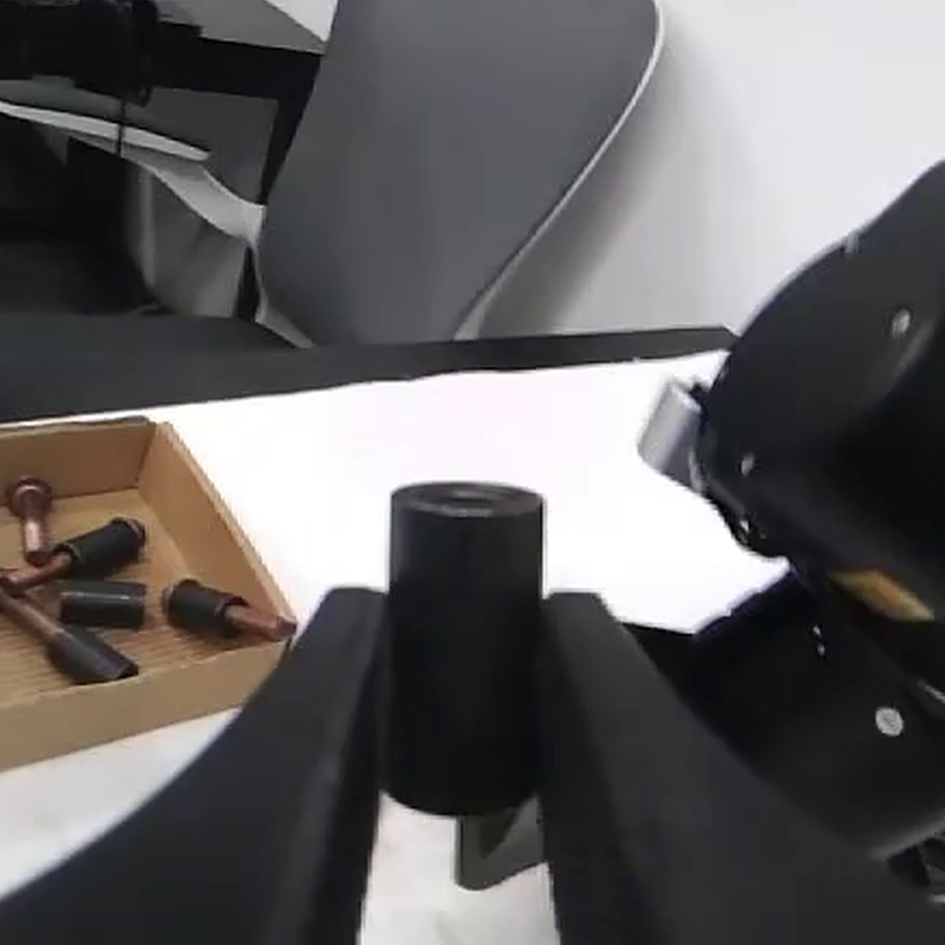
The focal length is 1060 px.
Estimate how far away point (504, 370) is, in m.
0.77
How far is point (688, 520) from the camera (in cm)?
66.3
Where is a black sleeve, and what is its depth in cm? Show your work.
Pixel: (466, 556)
Edges: (458, 816), (468, 483)
Span in the image = sqrt((468 - 458)**2 + (816 - 483)**2) = 333 px
True span ~ 3.4 cm
Distance = focal length * true span / span in the image = 1060 * 3.4 / 333 = 10.8 cm
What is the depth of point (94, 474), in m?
0.52
